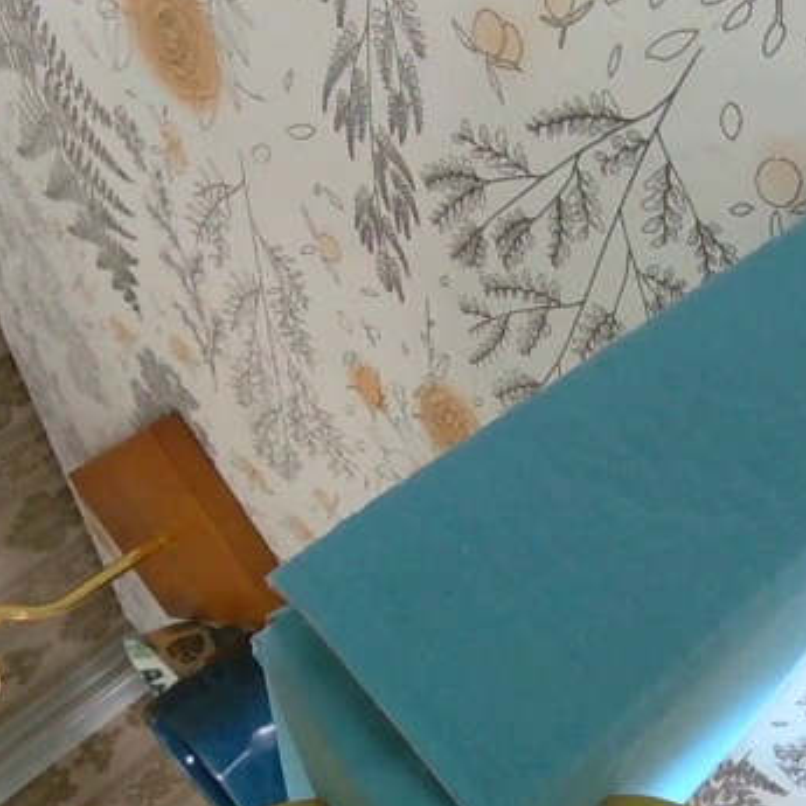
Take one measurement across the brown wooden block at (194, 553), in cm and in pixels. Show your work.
Real span ≈ 12.1 cm
Opposite edges: (121, 442), (242, 625)
Apparent span = sqrt((242 - 121)^2 + (625 - 442)^2) = 219 px
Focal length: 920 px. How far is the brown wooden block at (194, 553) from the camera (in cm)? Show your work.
Distance from the camera = focal length * real span / apparent span = 920 * 12.1 / 219 = 50.8 cm
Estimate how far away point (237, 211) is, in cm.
29.8
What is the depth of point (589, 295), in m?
0.211
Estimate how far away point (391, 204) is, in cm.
24.2
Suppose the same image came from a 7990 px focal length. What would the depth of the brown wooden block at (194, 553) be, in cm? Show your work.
Distance from the camera = focal length * real span / apparent span = 7990 * 12.1 / 219 = 441.5 cm
